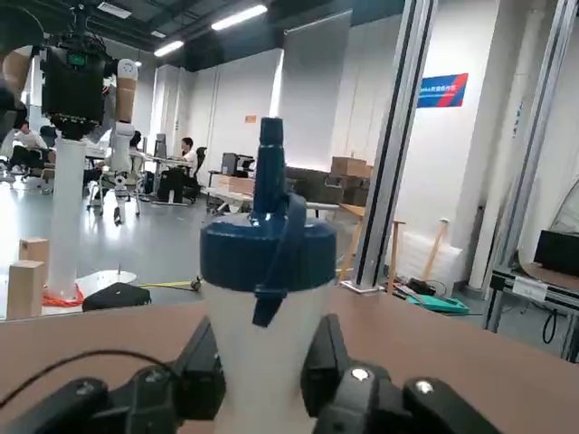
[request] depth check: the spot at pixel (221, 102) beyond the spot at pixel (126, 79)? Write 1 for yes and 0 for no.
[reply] 1
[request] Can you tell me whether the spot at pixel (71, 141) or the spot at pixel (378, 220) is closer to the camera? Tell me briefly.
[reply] Should be the spot at pixel (378, 220).
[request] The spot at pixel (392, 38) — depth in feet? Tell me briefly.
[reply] Approximately 14.3 feet.
